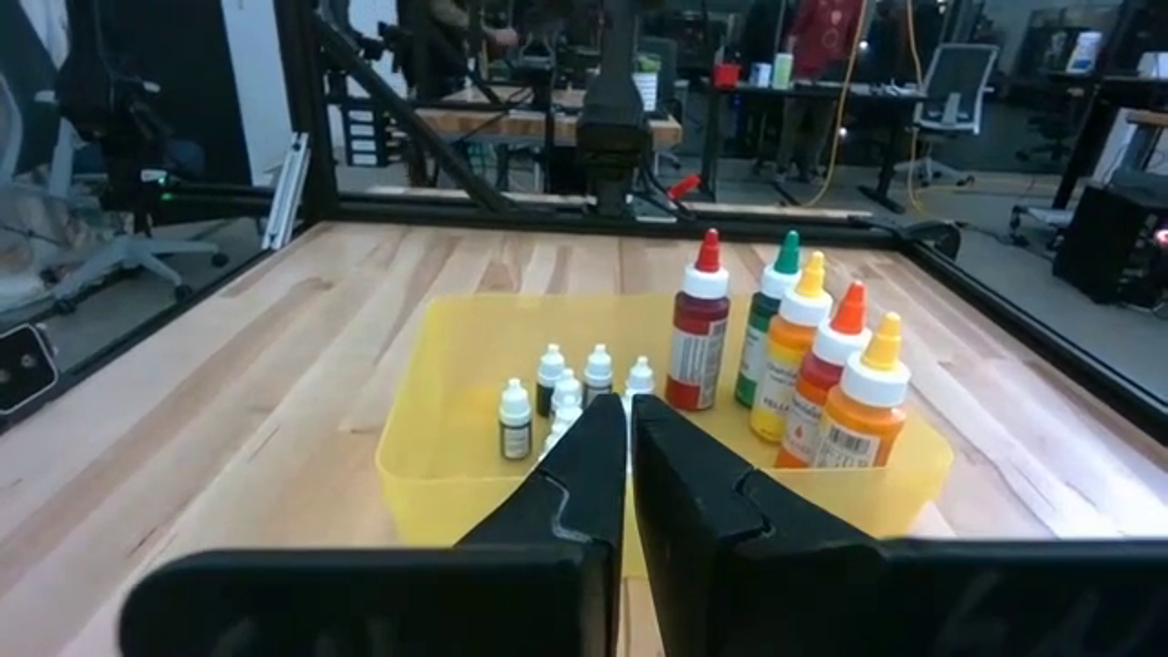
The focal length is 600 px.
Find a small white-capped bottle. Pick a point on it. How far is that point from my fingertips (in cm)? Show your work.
Where the fingertips would meet: pixel (637, 426), depth ≈ 10.9 cm
Small white-capped bottle: pixel (513, 404), depth ≈ 33.8 cm
Forward = object depth − fingertip depth = 33.8 − 10.9 = 22.9 cm
Right of the fingertips ≈ -4.8 cm
Down from the fingertips ≈ 2.6 cm
Total distance = √(forward² + right² + down²) = √(22.9² + (-4.8)² + 2.6²) = 23.5 cm
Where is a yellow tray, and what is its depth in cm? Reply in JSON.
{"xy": [488, 331], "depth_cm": 39.9}
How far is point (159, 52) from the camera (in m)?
2.404
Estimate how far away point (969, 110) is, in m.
4.056
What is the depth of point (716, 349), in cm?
38.0
